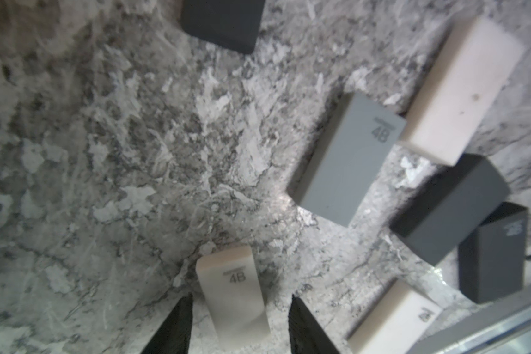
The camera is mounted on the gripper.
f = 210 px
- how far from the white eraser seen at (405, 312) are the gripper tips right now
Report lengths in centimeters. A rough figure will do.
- 8 centimeters
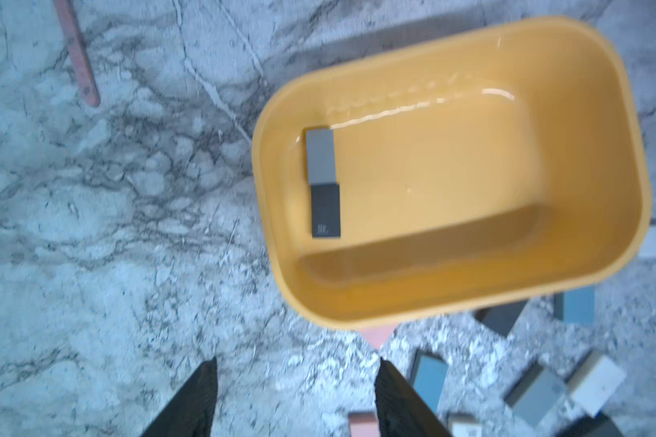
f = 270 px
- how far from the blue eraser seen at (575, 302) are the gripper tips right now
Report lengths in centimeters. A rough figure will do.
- 27 centimeters
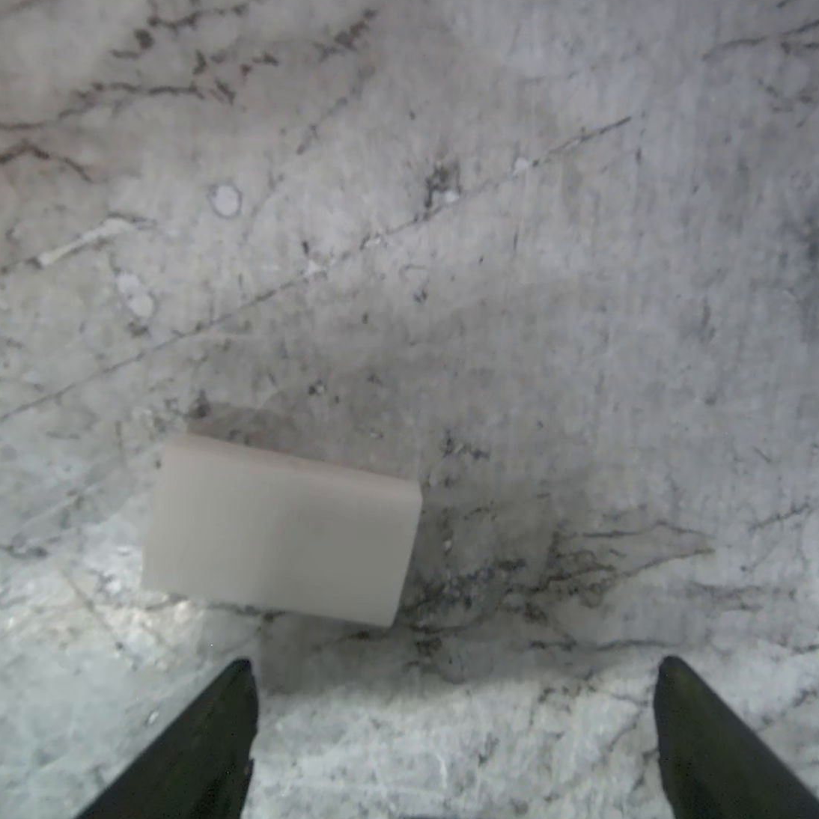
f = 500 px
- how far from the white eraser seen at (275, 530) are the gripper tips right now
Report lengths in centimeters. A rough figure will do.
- 5 centimeters
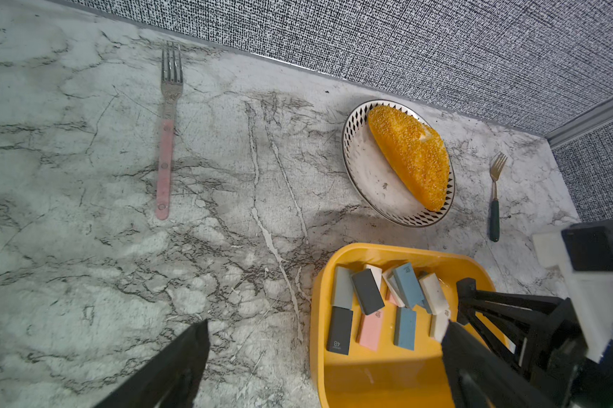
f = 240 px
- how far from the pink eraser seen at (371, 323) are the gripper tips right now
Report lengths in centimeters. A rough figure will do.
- 22 centimeters
